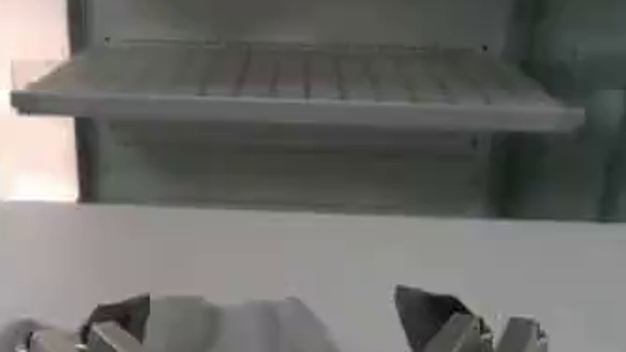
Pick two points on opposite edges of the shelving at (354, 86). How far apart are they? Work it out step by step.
True size ≈ 85.7 cm
Edges: (46, 76), (548, 93)
Apparent size = √((548 - 46)² + (93 - 76)²) = 502 px
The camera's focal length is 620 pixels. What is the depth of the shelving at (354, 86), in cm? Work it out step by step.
Distance from the camera = focal length · true size / apparent size = 620 · 85.7 / 502 = 105.8 cm
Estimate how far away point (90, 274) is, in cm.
38.4
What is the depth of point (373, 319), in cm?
34.4
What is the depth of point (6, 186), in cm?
173.2
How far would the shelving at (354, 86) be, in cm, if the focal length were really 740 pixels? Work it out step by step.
Distance from the camera = focal length · true size / apparent size = 740 · 85.7 / 502 = 126.3 cm
